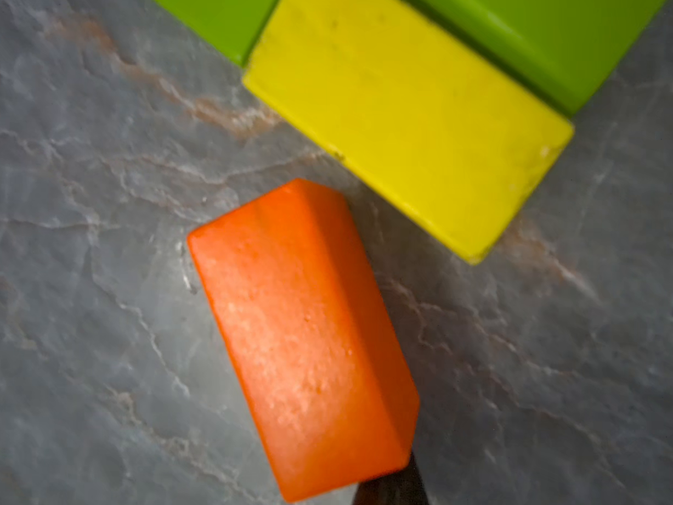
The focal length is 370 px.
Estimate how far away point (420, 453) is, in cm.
10.5
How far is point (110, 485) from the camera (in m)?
0.124
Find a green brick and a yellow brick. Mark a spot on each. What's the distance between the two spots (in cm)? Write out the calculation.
Green brick: pixel (553, 3), depth ≈ 6.4 cm
Yellow brick: pixel (439, 131), depth ≈ 6.8 cm
Gap in the image plane ≈ 2.7 cm
Depth gap = 6.8 - 6.4 = 0.4 cm
Straight-line distance = sqrt(gap in the image plane^2 + depth gap^2) = sqrt(2.7^2 + 0.4^2) = 2.7 cm
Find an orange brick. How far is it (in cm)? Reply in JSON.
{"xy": [278, 257], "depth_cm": 7.4}
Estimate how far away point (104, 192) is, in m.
0.116
